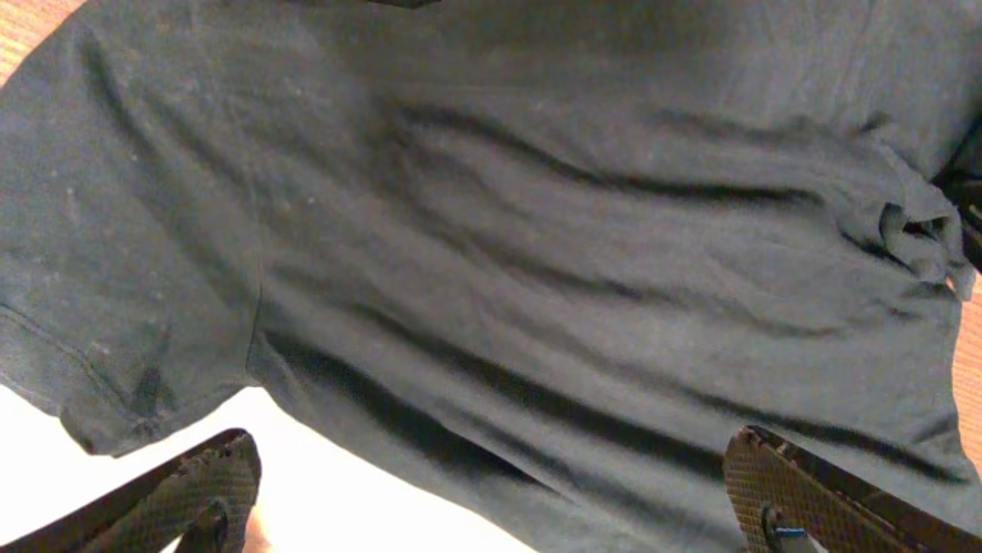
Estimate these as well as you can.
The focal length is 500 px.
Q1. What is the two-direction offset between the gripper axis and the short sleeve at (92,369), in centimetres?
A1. Left: 17.5 centimetres; down: 5.8 centimetres

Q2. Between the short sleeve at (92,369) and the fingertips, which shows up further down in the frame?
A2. The fingertips

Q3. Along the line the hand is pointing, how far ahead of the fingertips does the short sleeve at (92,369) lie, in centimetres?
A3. 10.4 centimetres

